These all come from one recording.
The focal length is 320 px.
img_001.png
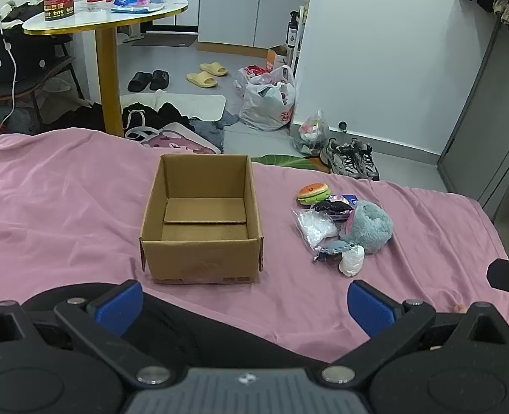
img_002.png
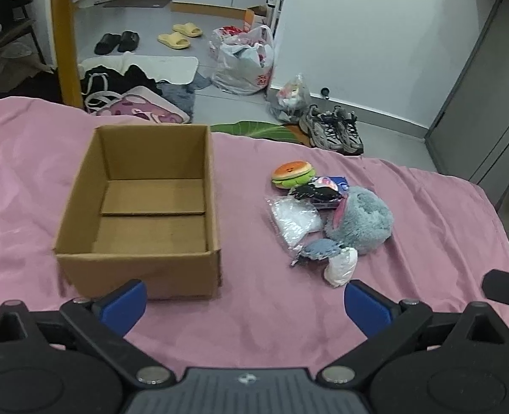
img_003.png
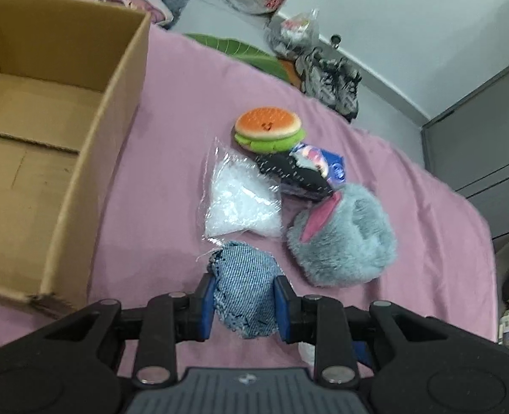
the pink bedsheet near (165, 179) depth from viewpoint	23 cm
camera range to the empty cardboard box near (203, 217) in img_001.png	50 cm
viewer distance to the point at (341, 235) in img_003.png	22 cm
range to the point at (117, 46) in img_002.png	146 cm
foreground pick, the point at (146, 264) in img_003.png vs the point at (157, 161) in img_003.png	the point at (146, 264) in img_003.png
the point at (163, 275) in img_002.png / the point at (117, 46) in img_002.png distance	167 cm
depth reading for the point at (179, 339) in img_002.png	28 cm
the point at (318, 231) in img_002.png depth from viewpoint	40 cm
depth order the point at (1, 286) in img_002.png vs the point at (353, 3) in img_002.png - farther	the point at (353, 3) in img_002.png
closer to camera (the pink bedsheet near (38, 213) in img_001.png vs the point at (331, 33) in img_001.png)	the pink bedsheet near (38, 213) in img_001.png
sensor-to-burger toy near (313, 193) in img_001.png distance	53 cm
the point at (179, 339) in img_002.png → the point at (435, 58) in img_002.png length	145 cm
